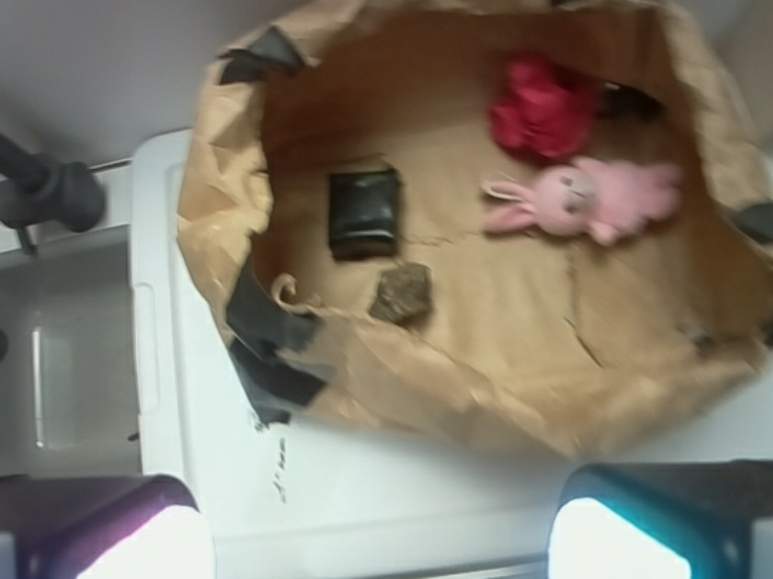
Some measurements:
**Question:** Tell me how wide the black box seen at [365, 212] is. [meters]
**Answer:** My estimate is 0.042 meters.

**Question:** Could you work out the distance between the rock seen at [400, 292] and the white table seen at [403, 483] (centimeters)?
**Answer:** About 10.9 centimeters.

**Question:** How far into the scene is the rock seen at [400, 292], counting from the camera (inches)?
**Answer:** Looks like 10.1 inches.

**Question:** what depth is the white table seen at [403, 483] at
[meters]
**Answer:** The white table seen at [403, 483] sits about 0.268 meters away.

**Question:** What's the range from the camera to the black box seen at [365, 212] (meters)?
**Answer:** Close to 0.271 meters.

